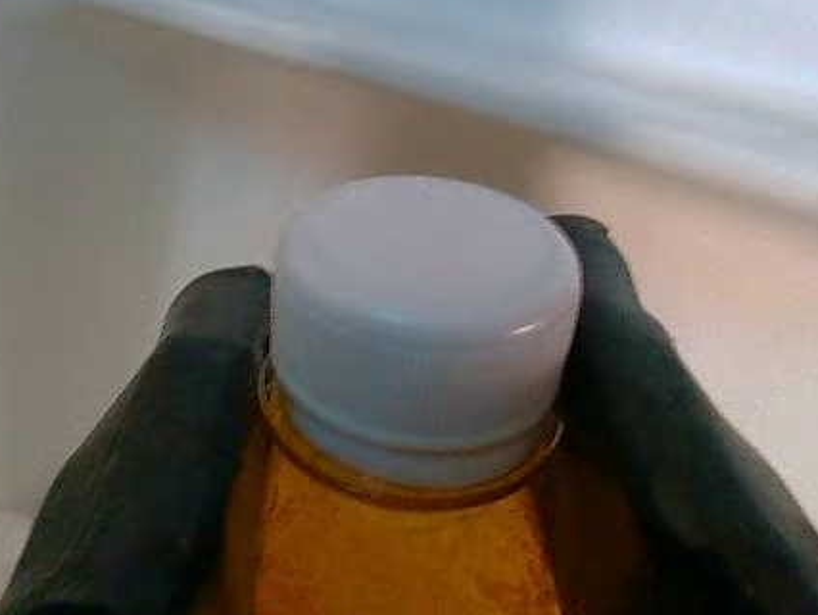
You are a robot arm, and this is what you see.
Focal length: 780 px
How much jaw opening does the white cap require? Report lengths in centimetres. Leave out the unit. 2.5
